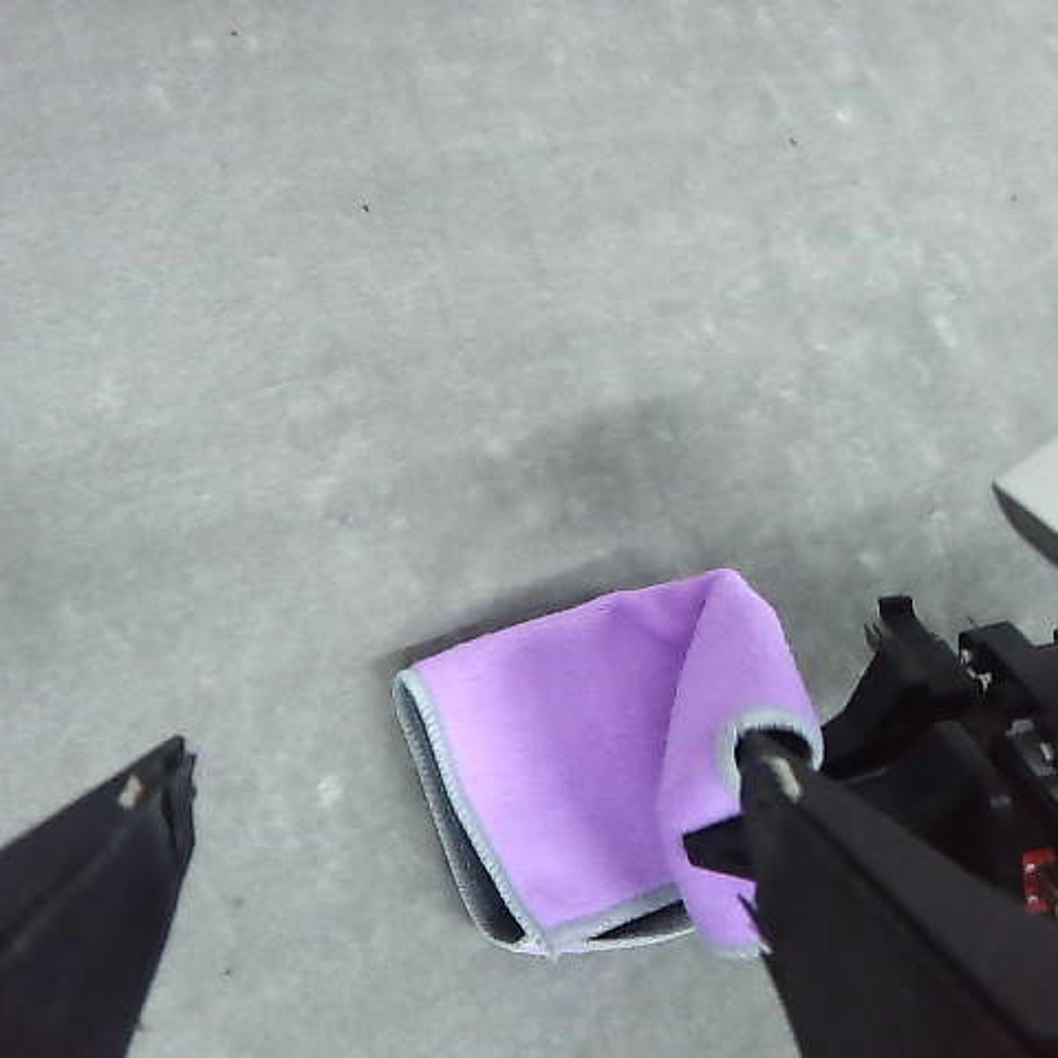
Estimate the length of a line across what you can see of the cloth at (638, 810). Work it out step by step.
Actual span ≈ 11.7 cm
Edge pixels: (572, 609), (679, 931)
Span in pixels = √((679 − 572)² + (931 − 609)²) = 339 px
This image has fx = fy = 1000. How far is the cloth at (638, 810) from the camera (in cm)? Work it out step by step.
Depth = focal length × actual span / span in pixels = 1000 × 11.7 / 339 = 34.5 cm
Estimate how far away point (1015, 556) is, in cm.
46.5
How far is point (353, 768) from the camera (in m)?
0.342
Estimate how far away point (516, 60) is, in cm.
45.9
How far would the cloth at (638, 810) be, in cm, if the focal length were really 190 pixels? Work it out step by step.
Depth = focal length × actual span / span in pixels = 190 × 11.7 / 339 = 6.6 cm
